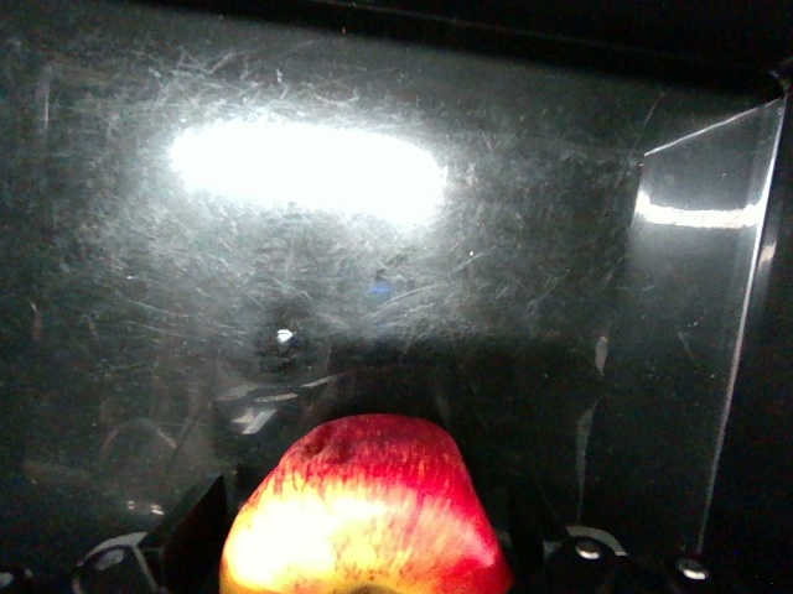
**Question:** Is the gap between the fingertips and the apple smaller than 150 mm? (yes/no)
**Answer:** yes

